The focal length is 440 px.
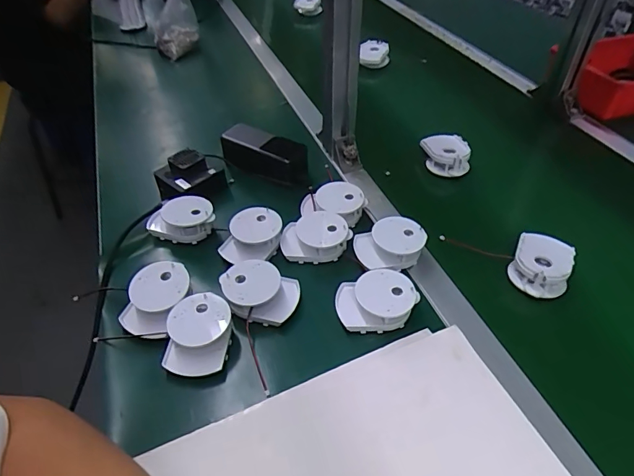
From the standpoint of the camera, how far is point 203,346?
1.442ft

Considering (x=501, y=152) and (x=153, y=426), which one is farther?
(x=501, y=152)

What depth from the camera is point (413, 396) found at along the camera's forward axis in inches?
16.49

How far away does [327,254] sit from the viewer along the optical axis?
535mm

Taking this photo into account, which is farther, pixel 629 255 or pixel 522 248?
pixel 629 255

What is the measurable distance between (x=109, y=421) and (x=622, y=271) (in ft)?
2.963

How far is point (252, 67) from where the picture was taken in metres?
1.016

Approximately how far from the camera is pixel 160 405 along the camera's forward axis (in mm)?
427

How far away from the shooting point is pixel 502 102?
1.018 meters

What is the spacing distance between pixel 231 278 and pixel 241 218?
0.097m

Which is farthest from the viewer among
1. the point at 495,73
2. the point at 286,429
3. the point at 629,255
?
the point at 495,73

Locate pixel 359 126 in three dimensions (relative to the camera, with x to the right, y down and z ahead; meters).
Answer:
(0.099, -0.259, 1.027)

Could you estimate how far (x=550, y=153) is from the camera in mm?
864

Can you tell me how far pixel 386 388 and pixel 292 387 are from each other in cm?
9.1

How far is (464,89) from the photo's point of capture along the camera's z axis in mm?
1023

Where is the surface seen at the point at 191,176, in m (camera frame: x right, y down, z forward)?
(-0.177, -0.086, 0.622)

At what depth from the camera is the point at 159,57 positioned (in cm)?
104.5

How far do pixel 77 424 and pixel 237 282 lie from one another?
7.66 inches

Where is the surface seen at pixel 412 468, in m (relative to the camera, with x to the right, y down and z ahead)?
(0.082, 0.199, 0.380)

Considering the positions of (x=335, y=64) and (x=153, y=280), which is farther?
(x=335, y=64)

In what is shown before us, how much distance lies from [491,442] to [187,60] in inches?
38.66

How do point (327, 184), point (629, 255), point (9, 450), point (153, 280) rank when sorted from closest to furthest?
point (9, 450)
point (153, 280)
point (327, 184)
point (629, 255)

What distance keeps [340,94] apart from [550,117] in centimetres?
46.0
